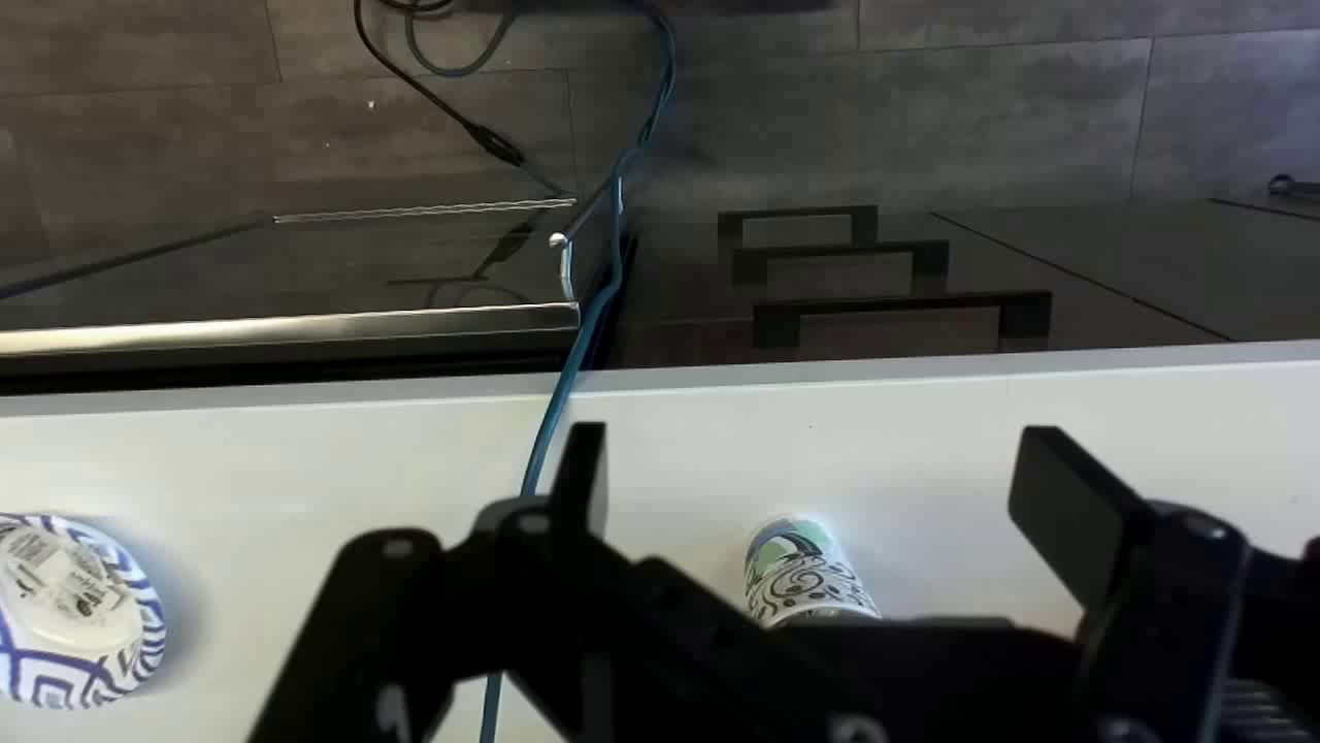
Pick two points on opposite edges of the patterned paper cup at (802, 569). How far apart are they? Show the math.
Physical size ≈ 6.1 cm
Opposite edges: (744, 574), (851, 565)
Apparent size = √((851 - 744)² + (574 - 565)²) = 107 px
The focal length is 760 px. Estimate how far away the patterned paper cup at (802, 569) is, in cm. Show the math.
Depth = focal length · physical size / apparent size = 760 · 6.1 / 107 = 43.3 cm
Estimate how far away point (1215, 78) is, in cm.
126.6
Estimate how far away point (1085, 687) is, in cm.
7.5
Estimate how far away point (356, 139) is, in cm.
128.3
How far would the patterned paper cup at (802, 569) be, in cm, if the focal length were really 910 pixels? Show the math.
Depth = focal length · physical size / apparent size = 910 · 6.1 / 107 = 51.9 cm
